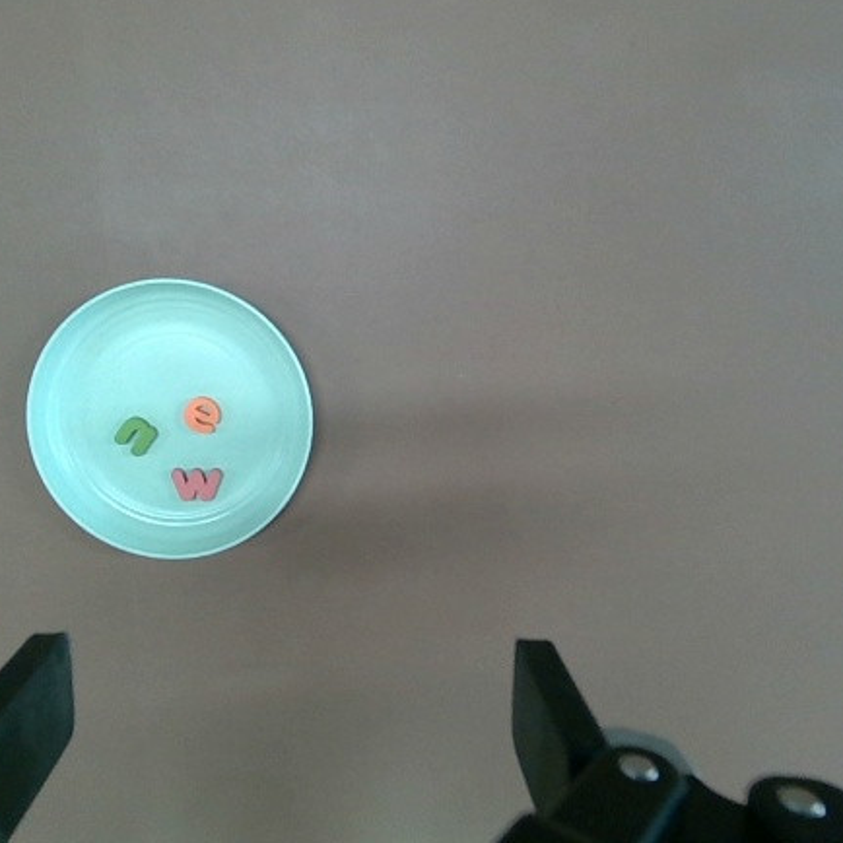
how much to move the arm left or right and up or down so it lines up with the green plate at <82, 399>
[A] 0.18 metres left / 0.00 metres up
[B] 0.18 metres right / 0.00 metres up
[A] 0.18 metres left / 0.00 metres up
Still short of the green plate at <82, 399> after the jaws advance 0.7 metres straight ahead?
[A] Yes
[B] No
[B] No
